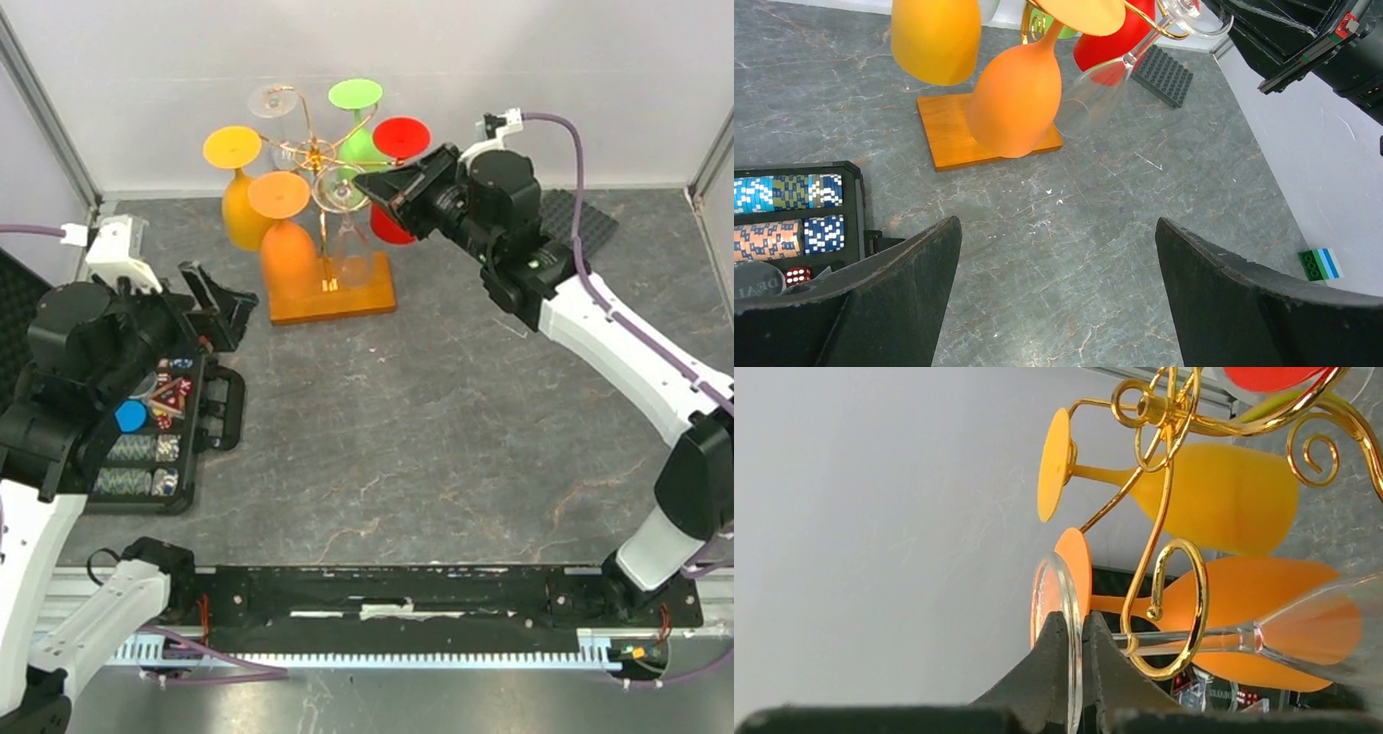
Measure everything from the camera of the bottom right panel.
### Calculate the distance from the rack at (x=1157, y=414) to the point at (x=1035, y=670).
That's roughly 0.159 meters.

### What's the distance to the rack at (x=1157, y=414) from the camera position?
It's roughly 0.217 meters from the lens.

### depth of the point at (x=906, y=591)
Around 0.683 meters.

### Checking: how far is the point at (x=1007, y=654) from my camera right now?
Roughly 0.717 meters.

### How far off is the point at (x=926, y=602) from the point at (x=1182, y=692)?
Roughly 0.384 meters.

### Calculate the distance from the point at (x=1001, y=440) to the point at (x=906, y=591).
Around 0.261 meters, point to point.

